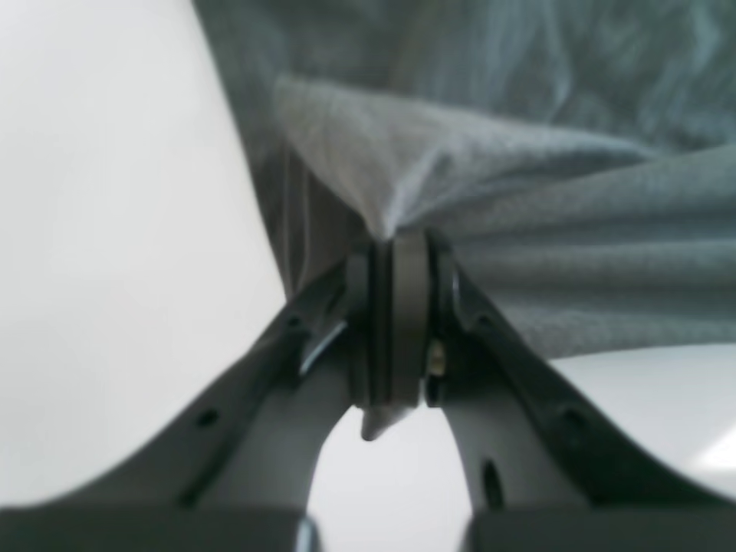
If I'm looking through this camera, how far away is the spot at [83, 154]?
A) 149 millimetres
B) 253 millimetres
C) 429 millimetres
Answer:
A) 149 millimetres
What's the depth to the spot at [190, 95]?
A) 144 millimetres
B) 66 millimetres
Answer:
A) 144 millimetres
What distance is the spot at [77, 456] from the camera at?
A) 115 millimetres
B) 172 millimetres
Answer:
B) 172 millimetres
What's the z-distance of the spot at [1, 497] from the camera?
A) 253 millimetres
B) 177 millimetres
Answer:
B) 177 millimetres
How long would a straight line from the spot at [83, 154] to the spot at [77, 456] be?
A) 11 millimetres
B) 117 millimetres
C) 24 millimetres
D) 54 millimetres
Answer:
B) 117 millimetres
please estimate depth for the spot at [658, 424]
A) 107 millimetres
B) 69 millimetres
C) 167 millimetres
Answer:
C) 167 millimetres
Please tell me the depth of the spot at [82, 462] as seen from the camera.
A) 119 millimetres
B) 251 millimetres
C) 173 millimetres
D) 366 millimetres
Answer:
C) 173 millimetres
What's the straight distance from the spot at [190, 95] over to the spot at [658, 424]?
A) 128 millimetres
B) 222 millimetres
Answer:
B) 222 millimetres
